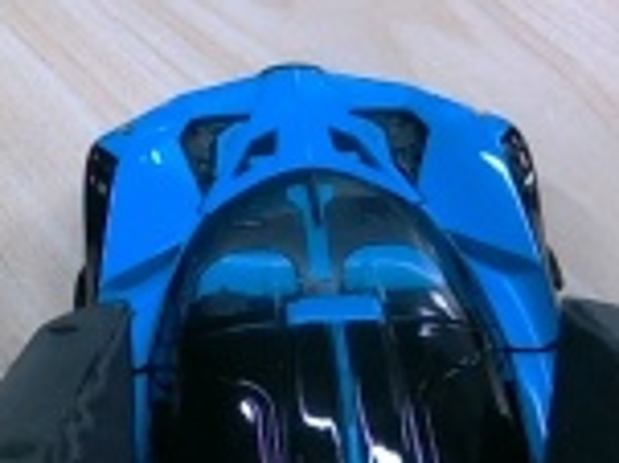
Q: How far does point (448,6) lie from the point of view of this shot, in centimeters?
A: 19.1 centimeters
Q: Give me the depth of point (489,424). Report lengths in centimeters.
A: 8.6 centimeters
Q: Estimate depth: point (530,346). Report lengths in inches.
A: 4.0 inches
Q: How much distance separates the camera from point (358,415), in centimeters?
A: 8.4 centimeters
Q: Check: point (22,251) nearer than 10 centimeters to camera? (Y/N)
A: N
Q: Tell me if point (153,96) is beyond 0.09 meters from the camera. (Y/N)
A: Y
